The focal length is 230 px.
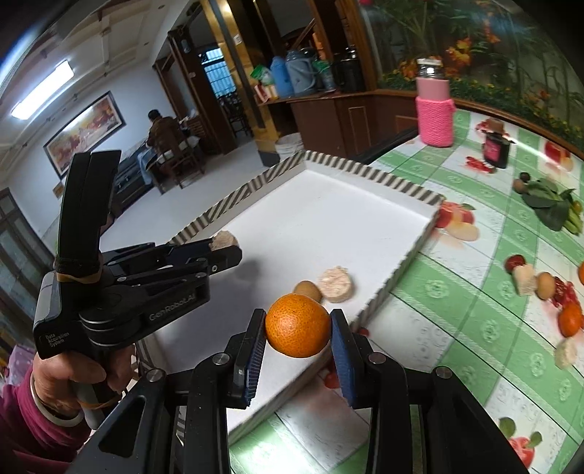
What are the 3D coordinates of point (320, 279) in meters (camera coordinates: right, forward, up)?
(0.022, 0.190, -0.017)

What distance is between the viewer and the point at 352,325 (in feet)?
0.49

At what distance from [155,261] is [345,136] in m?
1.45

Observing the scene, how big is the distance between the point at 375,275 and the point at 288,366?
0.11m

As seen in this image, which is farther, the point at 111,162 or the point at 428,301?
the point at 428,301

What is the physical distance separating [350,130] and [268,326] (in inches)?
58.05

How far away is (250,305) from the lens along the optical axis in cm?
21.1

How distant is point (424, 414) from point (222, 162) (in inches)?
137.25

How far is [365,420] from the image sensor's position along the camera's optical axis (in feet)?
0.40

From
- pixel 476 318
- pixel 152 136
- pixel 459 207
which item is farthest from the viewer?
pixel 152 136

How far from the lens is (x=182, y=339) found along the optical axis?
20.2 centimetres

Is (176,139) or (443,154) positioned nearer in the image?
(443,154)

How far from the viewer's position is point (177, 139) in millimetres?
2435

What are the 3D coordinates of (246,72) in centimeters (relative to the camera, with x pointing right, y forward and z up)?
(-40.6, 141.4, 162.2)

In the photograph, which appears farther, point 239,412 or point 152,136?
point 152,136

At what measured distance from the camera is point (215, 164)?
3.01m

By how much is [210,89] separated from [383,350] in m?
3.85

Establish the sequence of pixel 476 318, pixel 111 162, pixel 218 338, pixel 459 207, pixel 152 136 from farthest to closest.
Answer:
pixel 152 136, pixel 459 207, pixel 218 338, pixel 476 318, pixel 111 162

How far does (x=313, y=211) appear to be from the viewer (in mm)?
276

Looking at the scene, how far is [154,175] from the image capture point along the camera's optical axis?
280.3cm

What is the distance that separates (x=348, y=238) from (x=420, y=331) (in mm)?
122

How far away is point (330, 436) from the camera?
0.12 meters

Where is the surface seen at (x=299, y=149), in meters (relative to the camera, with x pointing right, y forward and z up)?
(0.046, 1.701, 0.908)
